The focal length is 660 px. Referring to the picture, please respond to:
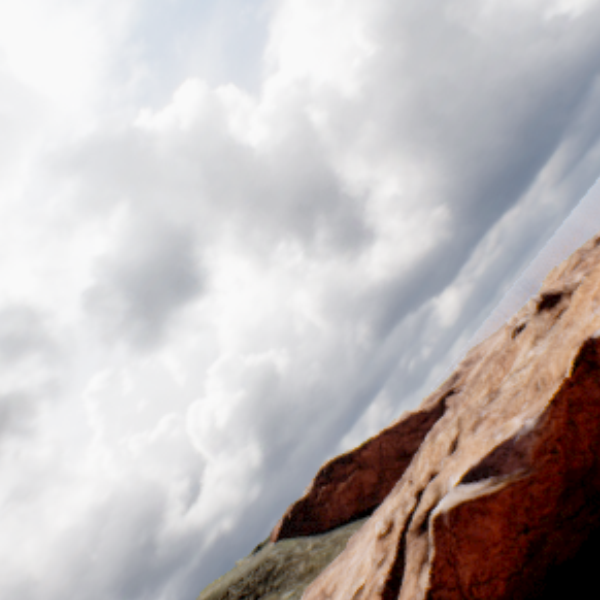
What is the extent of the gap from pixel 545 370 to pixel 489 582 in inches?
568

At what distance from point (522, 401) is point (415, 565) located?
12466 millimetres

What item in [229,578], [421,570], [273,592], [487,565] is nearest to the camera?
[487,565]

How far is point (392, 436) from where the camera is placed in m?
80.1

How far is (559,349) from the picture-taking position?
40.5m

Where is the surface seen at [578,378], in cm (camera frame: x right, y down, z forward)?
(1301, 355, 3299)

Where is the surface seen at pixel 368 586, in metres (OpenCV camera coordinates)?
(3.80, 16.84, 41.39)

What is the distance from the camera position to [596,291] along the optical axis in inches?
1543

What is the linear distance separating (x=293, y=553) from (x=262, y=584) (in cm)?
474

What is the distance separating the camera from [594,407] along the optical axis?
3318 centimetres

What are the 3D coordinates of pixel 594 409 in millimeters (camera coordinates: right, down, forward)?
(13766, 5002, 33154)

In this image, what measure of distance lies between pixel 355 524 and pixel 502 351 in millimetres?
23249

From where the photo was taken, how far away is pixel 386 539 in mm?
43630

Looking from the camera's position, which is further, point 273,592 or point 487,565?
point 273,592

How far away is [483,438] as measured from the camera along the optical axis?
1377 inches

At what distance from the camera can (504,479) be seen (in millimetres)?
31506

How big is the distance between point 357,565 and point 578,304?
927 inches

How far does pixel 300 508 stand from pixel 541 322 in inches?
1433

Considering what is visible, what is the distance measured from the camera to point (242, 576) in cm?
7029

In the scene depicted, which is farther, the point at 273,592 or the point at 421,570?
the point at 273,592

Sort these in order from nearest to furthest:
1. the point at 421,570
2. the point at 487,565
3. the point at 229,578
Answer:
the point at 487,565, the point at 421,570, the point at 229,578

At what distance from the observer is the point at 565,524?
3220 cm
